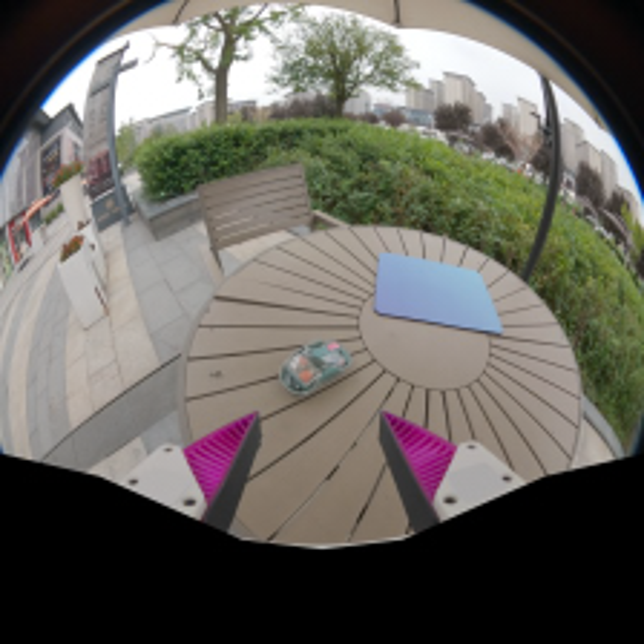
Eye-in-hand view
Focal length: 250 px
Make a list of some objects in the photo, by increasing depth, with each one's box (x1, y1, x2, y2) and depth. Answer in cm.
- blue laptop: [374, 253, 503, 334], 47.0 cm
- brown wooden chair: [198, 164, 345, 273], 93.6 cm

